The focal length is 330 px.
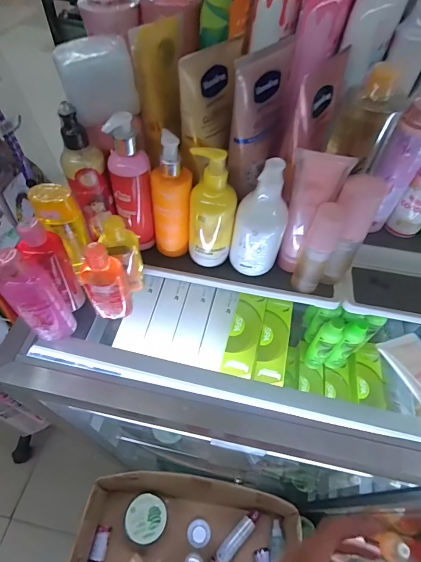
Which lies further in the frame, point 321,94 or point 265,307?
point 265,307

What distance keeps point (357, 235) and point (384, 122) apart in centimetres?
12.0

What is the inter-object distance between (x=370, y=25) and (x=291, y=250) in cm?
24.3

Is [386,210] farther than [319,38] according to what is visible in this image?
Yes

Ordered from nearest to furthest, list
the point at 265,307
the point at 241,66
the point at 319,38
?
the point at 241,66, the point at 319,38, the point at 265,307

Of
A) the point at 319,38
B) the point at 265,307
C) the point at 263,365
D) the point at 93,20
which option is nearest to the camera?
the point at 319,38

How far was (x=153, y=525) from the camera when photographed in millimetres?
782

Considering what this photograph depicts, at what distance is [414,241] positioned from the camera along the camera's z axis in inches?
18.85

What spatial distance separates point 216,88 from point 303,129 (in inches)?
4.19

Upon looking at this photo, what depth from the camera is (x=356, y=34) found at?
0.337 metres

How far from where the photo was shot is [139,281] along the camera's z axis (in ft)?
1.469

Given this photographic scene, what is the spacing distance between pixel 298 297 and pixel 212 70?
0.291 meters

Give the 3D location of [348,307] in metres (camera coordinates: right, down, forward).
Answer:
(0.182, 0.035, 0.440)

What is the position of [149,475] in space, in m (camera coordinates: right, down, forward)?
(-0.142, 0.454, 0.781)

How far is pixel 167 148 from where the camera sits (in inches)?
14.50

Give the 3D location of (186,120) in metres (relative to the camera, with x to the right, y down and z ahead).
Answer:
(-0.027, -0.179, 0.373)

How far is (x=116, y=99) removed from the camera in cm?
38.7

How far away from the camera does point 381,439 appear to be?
1.274 ft

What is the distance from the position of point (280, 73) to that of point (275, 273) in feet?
0.787

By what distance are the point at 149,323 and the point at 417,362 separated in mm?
392

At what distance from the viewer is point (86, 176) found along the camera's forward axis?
1.272ft

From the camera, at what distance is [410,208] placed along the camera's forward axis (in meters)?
0.433

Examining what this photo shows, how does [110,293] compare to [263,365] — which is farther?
[263,365]
